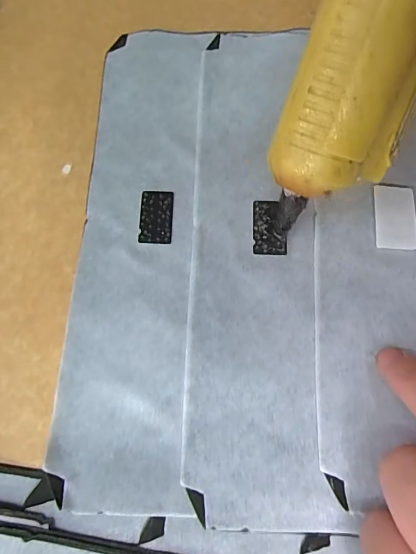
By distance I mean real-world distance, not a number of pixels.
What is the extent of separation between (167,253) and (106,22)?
0.162 meters

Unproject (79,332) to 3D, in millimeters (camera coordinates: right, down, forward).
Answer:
(-57, 25, 173)

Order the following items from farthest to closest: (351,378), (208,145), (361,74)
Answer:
(208,145), (351,378), (361,74)

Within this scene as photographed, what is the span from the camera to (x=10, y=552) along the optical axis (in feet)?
0.454

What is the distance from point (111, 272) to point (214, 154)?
0.082 meters

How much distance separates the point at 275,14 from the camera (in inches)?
9.57

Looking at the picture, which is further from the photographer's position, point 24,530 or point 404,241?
point 404,241

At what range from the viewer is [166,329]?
0.175m

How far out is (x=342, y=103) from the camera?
142 mm

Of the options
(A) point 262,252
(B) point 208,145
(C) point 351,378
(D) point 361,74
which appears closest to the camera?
(D) point 361,74

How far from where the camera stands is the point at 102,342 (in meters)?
0.173

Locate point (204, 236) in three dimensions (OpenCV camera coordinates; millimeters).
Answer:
(-1, -20, 192)

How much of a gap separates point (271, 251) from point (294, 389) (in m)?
0.063

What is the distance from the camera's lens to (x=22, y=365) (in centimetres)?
17.1

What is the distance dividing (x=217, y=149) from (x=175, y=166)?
2.4 cm

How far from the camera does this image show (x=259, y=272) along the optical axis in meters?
0.184

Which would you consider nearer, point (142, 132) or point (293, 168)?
point (293, 168)

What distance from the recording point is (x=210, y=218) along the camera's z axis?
195 millimetres

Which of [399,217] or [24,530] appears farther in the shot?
[399,217]

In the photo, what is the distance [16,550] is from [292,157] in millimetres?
177

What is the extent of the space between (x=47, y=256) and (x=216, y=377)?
101mm

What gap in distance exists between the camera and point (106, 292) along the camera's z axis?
0.597 feet

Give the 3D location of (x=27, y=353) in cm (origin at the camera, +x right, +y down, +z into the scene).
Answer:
(-7.9, 3.3, 17.3)
